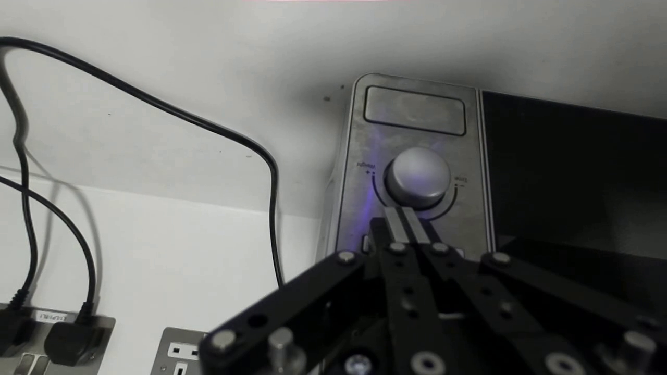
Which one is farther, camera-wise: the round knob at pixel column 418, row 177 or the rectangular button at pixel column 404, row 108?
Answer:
the rectangular button
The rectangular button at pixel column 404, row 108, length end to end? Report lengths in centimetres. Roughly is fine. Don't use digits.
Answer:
six centimetres
